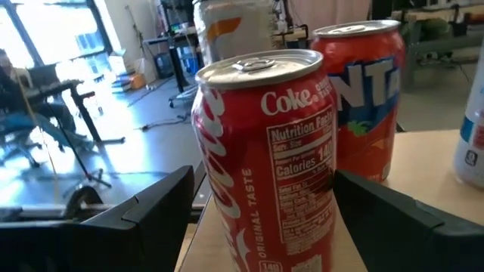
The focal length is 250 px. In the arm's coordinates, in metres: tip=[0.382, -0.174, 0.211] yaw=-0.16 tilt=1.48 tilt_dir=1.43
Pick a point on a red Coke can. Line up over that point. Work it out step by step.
Red Coke can: at (264, 151)
Where the gripper would land: (269, 178)
Error right in the picture ≈ 0.000 m
Error up in the picture ≈ -0.014 m (as if seen from straight overhead; perspective puts the point's pixel above the landing spot)
Picture right, in the arm's axes = (cos(yaw), sin(yaw)) = (cos(-0.16), sin(-0.16)) = (0.987, -0.159)
Picture up, in the arm's axes = (-sin(yaw), cos(yaw)) = (0.159, 0.987)
Move = error right × picture right + error up × picture up = 0.000 × (0.987, -0.159) + (-0.014) × (0.159, 0.987) = (-0.002, -0.014) m
New position = tip + move = (0.382, -0.174) + (-0.002, -0.014) = (0.380, -0.188) m
Distance to move = √((-0.002)² + (-0.014)²) = 0.014 m
Already lined up (within 0.02 m)? 0.014 < 0.02, so yes
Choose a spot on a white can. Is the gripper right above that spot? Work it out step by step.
White can: at (230, 30)
Where the gripper would land: (269, 178)
Error right in the picture ≈ -0.010 m
Error up in the picture ≈ 0.087 m
Picture right, in the arm's axes = (cos(yaw), sin(yaw)) = (cos(-0.16), sin(-0.16)) = (0.987, -0.159)
Picture up, in the arm's axes = (-sin(yaw), cos(yaw)) = (0.159, 0.987)
Move = error right × picture right + error up × picture up = -0.010 × (0.987, -0.159) + 0.087 × (0.159, 0.987) = (0.004, 0.087) m
New position = tip + move = (0.382, -0.174) + (0.004, 0.087) = (0.386, -0.087) m
Distance to move = √(0.004² + 0.087²) = 0.087 m
Lined up (within 0.02 m)? 0.087 ≥ 0.02, so no
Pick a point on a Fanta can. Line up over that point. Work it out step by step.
Fanta can: at (363, 90)
Where the gripper would land: (269, 178)
Error right in the picture ≈ 0.067 m
Error up in the picture ≈ 0.064 m
Picture right, in the arm's axes = (cos(yaw), sin(yaw)) = (cos(-0.16), sin(-0.16)) = (0.987, -0.159)
Picture up, in the arm's axes = (-sin(yaw), cos(yaw)) = (0.159, 0.987)
Move = error right × picture right + error up × picture up = 0.067 × (0.987, -0.159) + 0.064 × (0.159, 0.987) = (0.076, 0.053) m
New position = tip + move = (0.382, -0.174) + (0.076, 0.053) = (0.458, -0.121) m
Distance to move = √(0.076² + 0.053²) = 0.093 m
Already lined up (within 0.02 m)? 0.093 ≥ 0.02, so no
